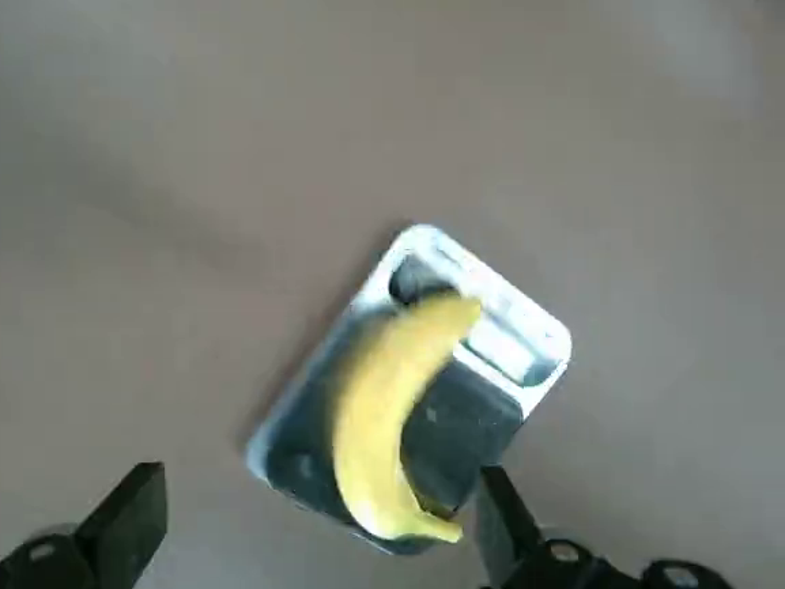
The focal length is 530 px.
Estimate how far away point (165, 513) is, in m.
0.140
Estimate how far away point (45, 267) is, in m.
0.331
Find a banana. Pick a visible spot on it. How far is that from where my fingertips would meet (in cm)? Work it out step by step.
Where the fingertips would meet: pixel (324, 472), depth ≈ 15.6 cm
Banana: pixel (402, 355), depth ≈ 32.8 cm
Forward = object depth - fingertip depth = 32.8 - 15.6 = 17.2 cm
Right of the fingertips ≈ 3.9 cm
Down from the fingertips ≈ -1.7 cm
Total distance = sqrt(forward^2 + right^2 + down^2) = sqrt(17.2^2 + 3.9^2 + (-1.7)^2) = 17.7 cm
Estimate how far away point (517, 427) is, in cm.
37.3
